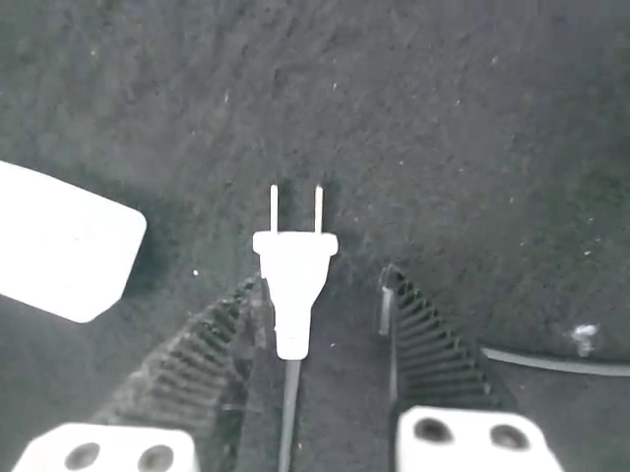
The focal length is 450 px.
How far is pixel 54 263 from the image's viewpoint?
12.1 cm

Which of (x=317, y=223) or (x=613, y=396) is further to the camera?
(x=613, y=396)

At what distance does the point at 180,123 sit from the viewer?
12.6 centimetres

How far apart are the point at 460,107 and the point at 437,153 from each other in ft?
0.047

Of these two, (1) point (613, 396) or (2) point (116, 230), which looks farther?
(1) point (613, 396)

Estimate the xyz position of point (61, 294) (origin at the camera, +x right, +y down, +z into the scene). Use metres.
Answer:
(-0.067, 0.018, 0.121)

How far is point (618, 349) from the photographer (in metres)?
0.149

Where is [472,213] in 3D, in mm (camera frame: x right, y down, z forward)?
(49, -5, 136)

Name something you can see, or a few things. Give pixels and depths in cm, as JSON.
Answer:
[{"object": "tabletop", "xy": [472, 129], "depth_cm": 13.0}, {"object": "socket block", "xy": [64, 247], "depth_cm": 12.1}, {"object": "plug", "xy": [293, 270], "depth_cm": 12.1}]

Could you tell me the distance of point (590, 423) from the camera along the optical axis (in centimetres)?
15.4

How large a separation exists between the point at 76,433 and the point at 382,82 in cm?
10.9

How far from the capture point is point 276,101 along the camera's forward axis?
4.95 inches

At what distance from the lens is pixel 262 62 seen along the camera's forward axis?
12.3 cm

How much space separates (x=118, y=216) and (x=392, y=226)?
79 mm

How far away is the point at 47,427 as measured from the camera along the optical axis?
0.475 feet

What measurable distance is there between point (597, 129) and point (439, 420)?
105 millimetres

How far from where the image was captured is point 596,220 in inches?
5.44
